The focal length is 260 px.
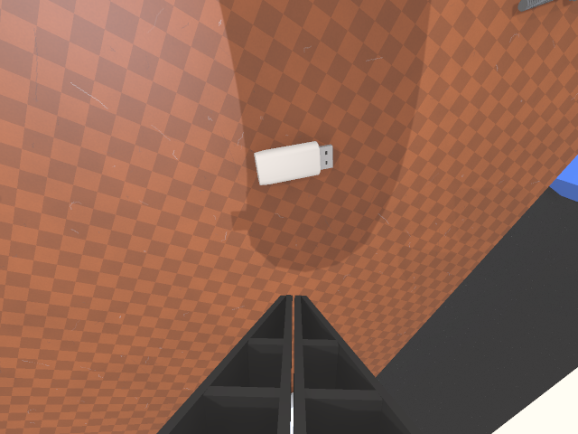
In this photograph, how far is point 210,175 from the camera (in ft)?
0.51

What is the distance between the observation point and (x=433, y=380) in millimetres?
2140

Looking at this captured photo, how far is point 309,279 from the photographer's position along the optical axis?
217 mm

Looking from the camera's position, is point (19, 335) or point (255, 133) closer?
point (255, 133)

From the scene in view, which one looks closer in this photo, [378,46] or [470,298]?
[378,46]

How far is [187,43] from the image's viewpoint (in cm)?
12.3

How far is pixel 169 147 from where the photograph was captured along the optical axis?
0.466 ft

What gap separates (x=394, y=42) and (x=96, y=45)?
5.79 inches

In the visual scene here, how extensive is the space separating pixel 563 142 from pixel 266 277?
0.26 meters

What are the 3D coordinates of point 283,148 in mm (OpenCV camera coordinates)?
(-3, -39, 152)

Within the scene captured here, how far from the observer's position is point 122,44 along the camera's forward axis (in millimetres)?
117

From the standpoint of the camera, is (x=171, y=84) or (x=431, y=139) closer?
(x=171, y=84)

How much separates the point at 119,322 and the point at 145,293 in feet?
0.11

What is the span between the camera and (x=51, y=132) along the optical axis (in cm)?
12.6

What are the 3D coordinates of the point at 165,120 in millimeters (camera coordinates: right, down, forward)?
(-63, -50, 135)

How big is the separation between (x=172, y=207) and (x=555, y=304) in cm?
291.2

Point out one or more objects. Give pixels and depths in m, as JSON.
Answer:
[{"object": "plug", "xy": [293, 162], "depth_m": 0.154}]

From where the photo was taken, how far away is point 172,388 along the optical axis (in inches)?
9.46
